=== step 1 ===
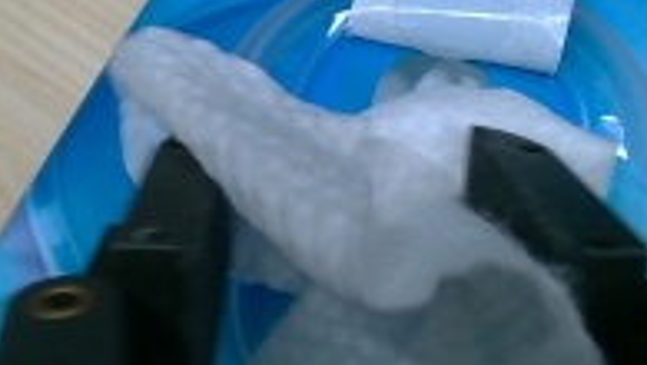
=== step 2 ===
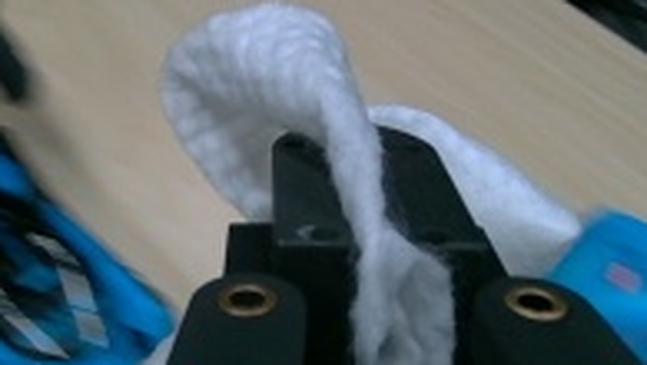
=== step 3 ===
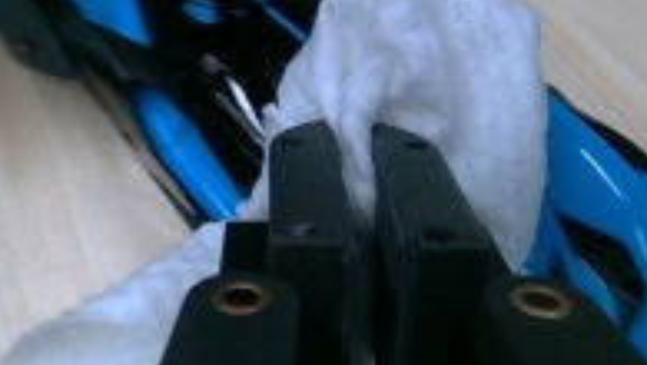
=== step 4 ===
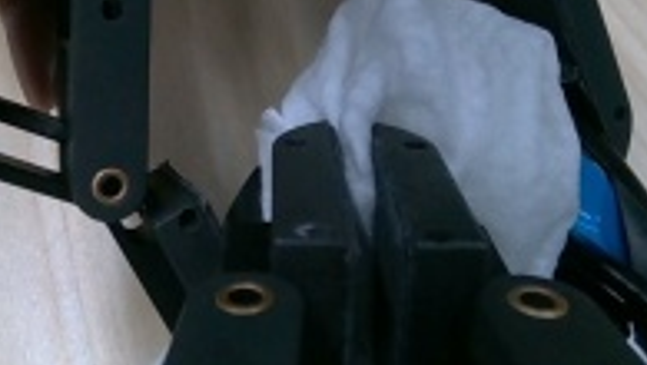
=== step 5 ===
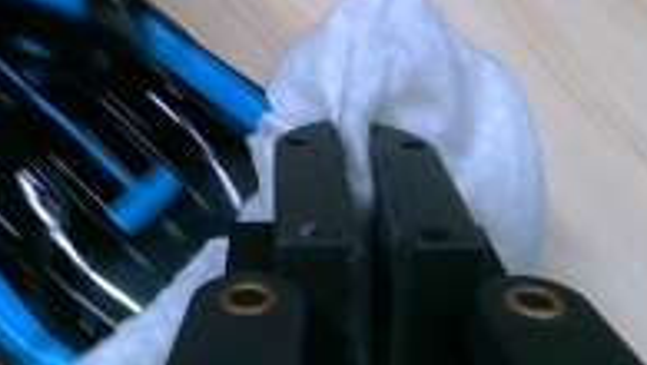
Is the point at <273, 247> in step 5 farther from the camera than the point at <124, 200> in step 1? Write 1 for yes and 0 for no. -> 0
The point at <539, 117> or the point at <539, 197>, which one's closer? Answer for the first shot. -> the point at <539, 197>
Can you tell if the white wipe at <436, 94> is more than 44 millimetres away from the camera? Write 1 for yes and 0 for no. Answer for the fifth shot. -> 1
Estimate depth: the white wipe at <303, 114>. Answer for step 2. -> 98 millimetres
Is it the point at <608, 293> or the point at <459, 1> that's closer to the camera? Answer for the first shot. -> the point at <608, 293>
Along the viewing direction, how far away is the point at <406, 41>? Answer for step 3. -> 95 millimetres
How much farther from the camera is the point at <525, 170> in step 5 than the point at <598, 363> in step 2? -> 40 millimetres
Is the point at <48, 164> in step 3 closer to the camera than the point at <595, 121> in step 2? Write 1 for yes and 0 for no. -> 1
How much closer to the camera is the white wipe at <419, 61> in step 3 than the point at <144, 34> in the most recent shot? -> 37 millimetres
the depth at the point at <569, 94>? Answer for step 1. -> 134 millimetres
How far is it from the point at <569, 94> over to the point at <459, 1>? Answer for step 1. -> 26 millimetres
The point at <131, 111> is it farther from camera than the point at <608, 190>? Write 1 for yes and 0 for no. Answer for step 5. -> 0
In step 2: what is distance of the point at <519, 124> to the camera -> 436 millimetres
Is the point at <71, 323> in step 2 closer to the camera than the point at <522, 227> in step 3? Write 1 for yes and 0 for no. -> 0
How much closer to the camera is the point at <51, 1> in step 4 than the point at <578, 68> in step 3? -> 52 millimetres
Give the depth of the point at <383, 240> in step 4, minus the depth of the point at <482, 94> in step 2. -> -366 millimetres
